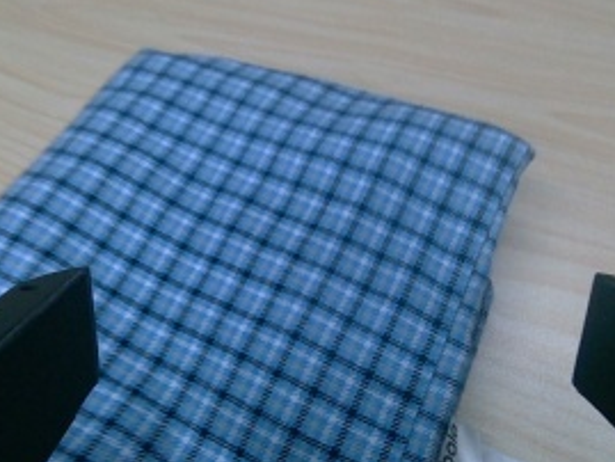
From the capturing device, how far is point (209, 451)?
12.6 centimetres

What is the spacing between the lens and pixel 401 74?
0.22 m

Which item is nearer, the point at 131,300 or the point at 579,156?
the point at 131,300

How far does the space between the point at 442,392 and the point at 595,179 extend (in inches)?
3.99

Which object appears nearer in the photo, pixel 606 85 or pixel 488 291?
pixel 488 291

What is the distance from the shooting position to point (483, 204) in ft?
0.50

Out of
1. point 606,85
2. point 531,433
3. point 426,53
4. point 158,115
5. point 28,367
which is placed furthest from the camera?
point 426,53

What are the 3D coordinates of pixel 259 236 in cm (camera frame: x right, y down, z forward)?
(-1.5, 0.2, 15.2)

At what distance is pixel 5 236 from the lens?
0.14 meters

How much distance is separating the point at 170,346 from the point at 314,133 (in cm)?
8.2

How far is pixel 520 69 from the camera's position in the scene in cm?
21.5

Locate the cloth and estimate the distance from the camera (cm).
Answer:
(259, 316), 14.2 cm

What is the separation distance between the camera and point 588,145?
0.622ft

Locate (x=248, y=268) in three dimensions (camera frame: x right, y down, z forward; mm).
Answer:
(-18, 11, 148)

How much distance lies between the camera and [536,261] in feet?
0.55

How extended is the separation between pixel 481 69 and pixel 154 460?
0.640 feet

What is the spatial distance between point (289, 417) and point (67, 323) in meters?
0.07

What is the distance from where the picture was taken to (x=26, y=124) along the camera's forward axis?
9.13 inches
